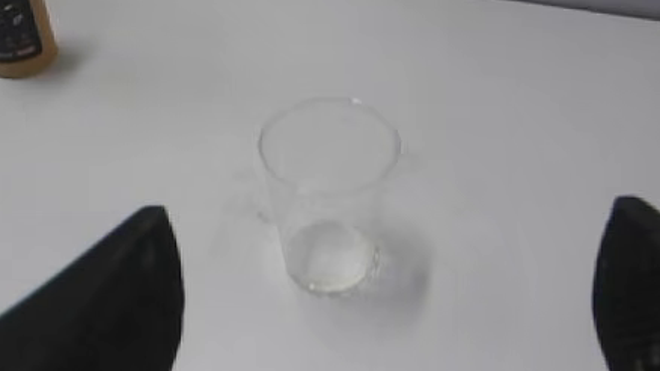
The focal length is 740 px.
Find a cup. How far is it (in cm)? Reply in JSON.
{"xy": [329, 153], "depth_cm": 44.4}
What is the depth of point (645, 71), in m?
0.591
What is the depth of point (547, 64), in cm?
59.1
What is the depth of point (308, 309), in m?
0.411
